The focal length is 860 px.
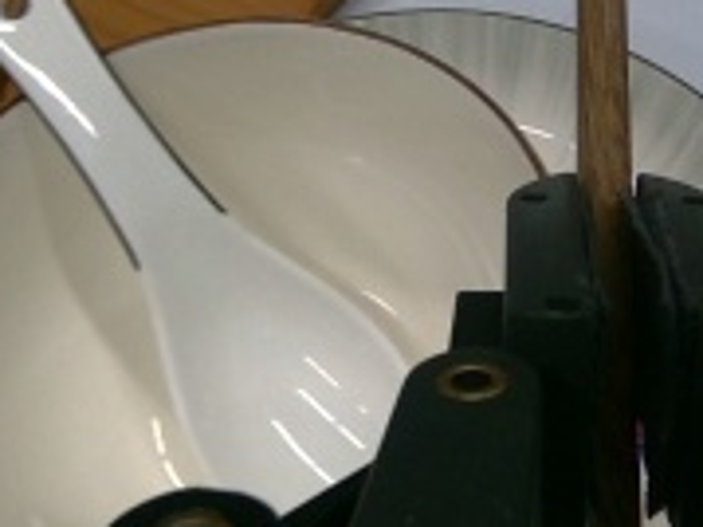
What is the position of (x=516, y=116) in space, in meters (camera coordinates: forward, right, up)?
(0.214, 0.042, 0.038)

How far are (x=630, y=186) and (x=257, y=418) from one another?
0.305 feet

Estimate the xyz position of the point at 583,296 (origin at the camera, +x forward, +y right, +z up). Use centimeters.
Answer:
(7.7, 2.1, -0.3)

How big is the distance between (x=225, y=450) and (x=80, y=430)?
31 mm

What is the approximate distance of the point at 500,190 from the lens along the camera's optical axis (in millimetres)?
154

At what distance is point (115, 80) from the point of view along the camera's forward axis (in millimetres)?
162

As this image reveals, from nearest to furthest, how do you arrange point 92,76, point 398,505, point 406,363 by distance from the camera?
point 398,505 < point 92,76 < point 406,363

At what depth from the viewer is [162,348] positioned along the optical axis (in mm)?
171

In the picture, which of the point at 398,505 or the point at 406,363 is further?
the point at 406,363

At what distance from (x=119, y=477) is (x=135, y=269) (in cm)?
4.0

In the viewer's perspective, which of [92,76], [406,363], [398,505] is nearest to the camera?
[398,505]

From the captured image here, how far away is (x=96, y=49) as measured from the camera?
161 millimetres

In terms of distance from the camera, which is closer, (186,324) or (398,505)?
(398,505)

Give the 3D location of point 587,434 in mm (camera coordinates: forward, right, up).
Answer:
(77, 22, -16)

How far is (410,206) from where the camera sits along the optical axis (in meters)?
0.181

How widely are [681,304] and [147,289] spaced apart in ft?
0.373

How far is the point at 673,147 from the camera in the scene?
19.4 cm

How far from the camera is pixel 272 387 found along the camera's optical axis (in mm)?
172

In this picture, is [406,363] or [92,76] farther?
[406,363]

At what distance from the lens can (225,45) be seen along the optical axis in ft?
0.544

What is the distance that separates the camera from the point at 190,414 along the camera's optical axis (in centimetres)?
17.1

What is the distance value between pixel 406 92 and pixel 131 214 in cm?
5.4

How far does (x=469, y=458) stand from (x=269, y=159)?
13.4 cm
